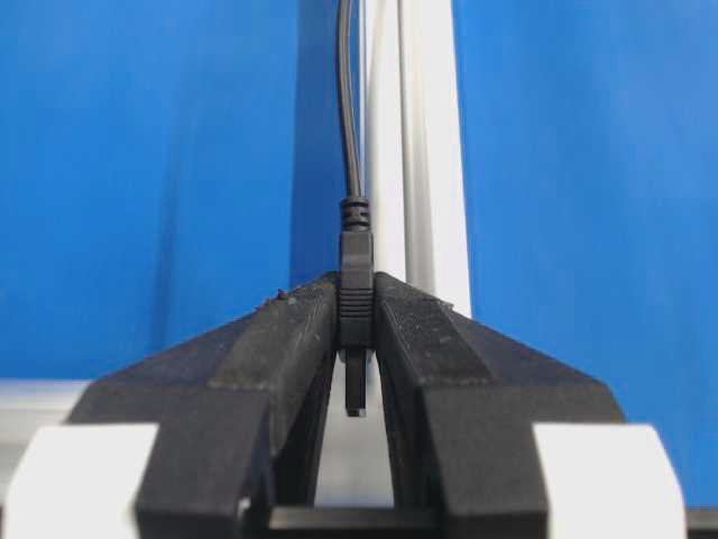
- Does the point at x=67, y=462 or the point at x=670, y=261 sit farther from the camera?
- The point at x=670, y=261.
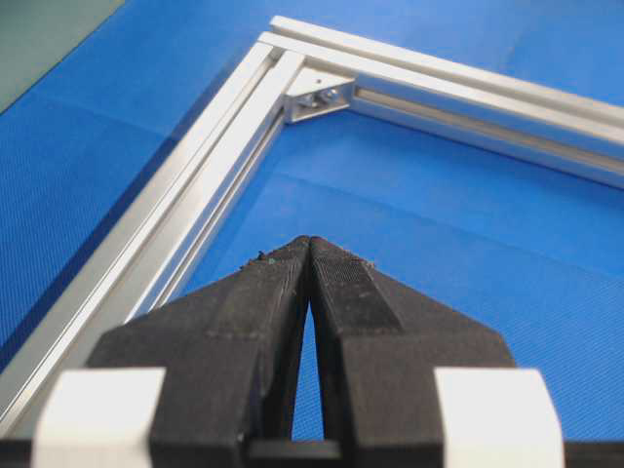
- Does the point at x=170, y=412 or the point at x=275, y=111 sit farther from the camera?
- The point at x=275, y=111.
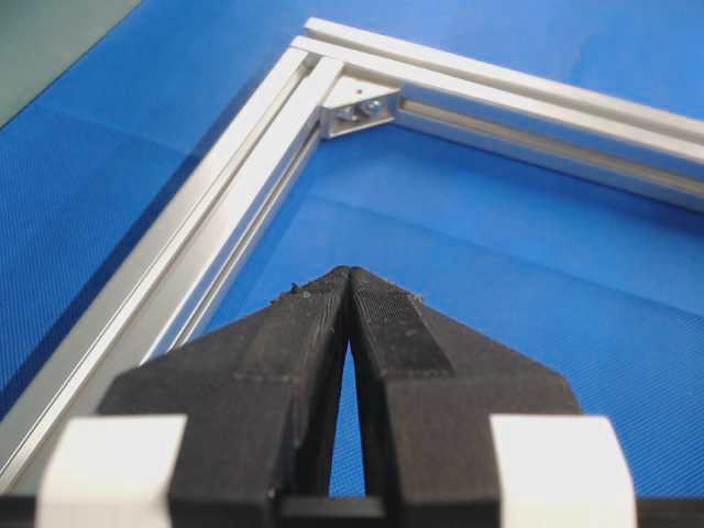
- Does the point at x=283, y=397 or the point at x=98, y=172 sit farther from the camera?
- The point at x=98, y=172.
